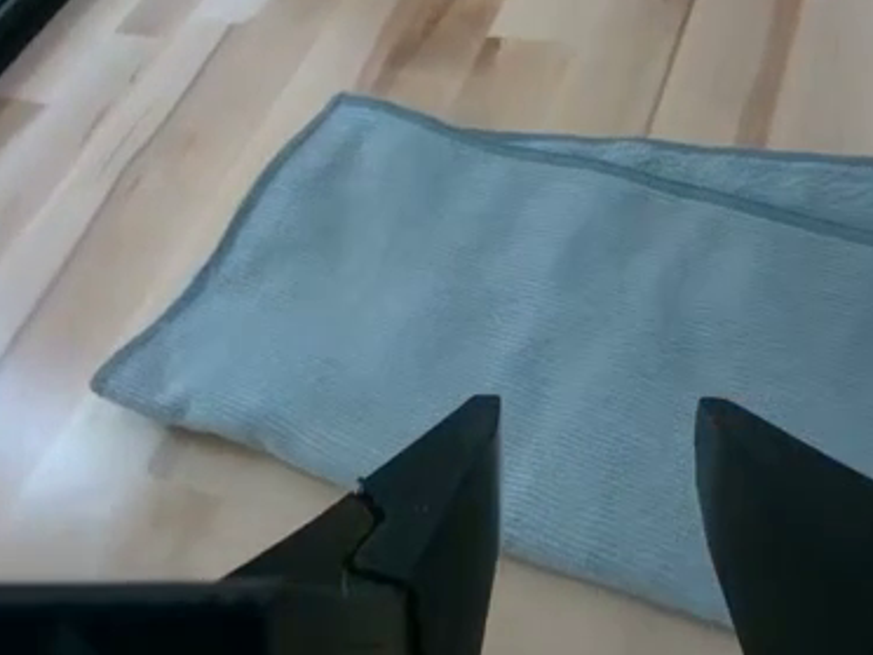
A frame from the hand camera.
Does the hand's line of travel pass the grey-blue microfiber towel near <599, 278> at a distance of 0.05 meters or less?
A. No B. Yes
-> B
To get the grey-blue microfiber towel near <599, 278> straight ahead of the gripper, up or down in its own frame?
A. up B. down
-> B
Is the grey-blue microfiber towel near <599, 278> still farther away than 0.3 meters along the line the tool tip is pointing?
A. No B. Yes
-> A
